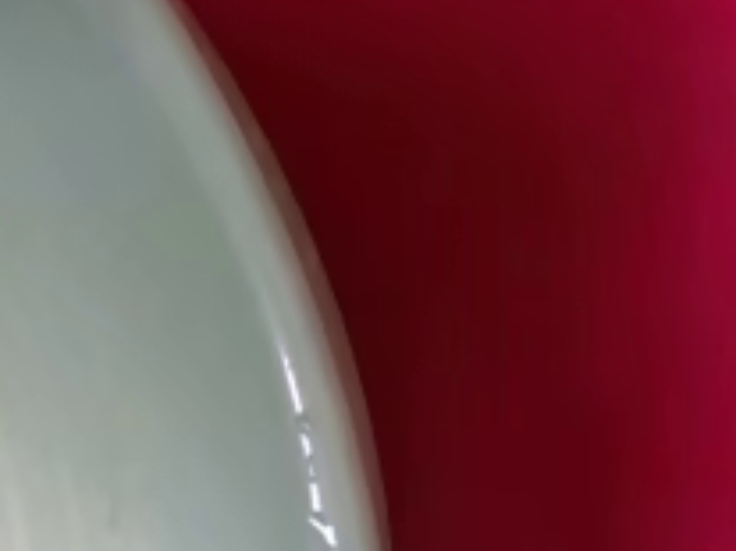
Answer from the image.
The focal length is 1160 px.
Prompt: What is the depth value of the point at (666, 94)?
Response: About 0.089 m.

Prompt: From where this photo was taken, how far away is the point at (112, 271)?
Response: About 0.108 m.

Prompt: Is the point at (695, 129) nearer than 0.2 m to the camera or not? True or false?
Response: True.

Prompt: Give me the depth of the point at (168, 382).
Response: About 0.107 m.

